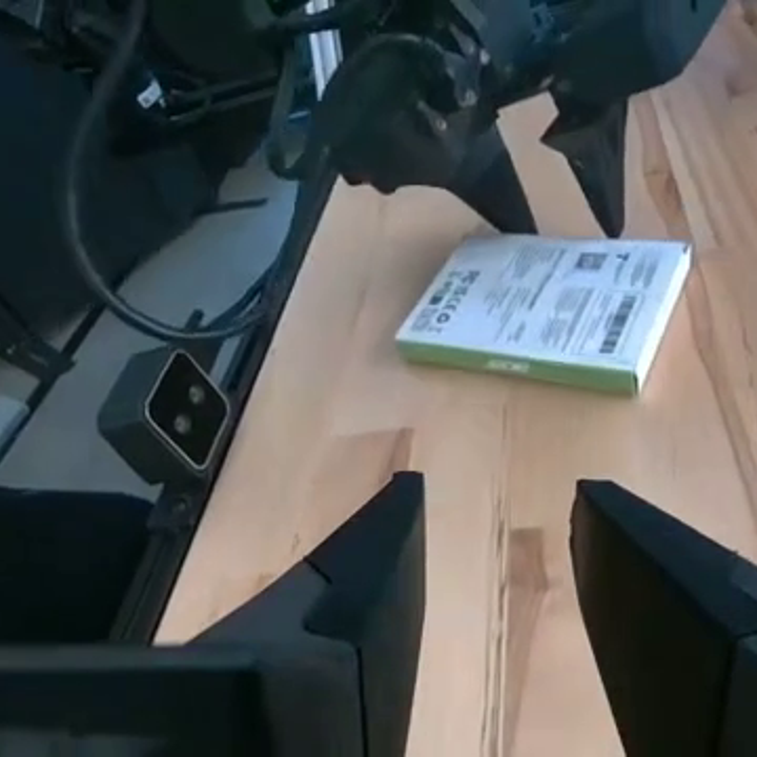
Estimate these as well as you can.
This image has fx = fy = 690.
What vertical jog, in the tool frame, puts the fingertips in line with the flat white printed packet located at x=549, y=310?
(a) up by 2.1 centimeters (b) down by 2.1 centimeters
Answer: (b)
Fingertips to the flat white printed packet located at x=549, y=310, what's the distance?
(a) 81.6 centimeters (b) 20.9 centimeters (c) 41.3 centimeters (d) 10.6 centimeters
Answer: (b)
